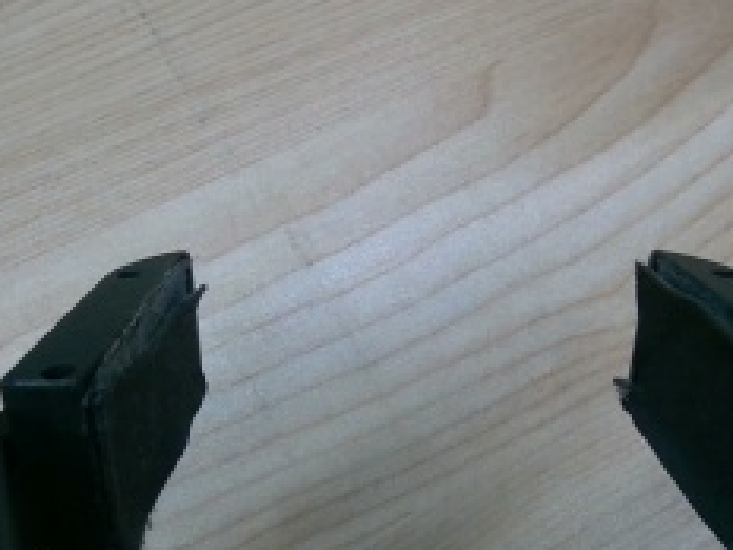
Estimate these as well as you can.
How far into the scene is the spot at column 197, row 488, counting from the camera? 12.9 centimeters.
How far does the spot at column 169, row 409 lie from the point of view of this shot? 8.9 centimeters.
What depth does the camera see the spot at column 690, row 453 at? 8.9 centimeters.
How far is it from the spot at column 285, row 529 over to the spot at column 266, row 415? 2.2 centimeters.
